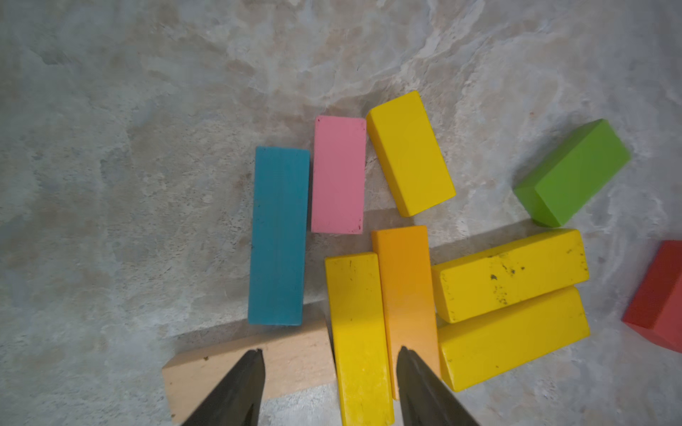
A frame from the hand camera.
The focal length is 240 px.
The camera depth at the long yellow block at x=356, y=331 is thirteen centimetres.
The camera depth at point x=80, y=119 is twelve centimetres.
Seen from the camera, the wood block at x=291, y=360 lies at a depth of thirteen centimetres.
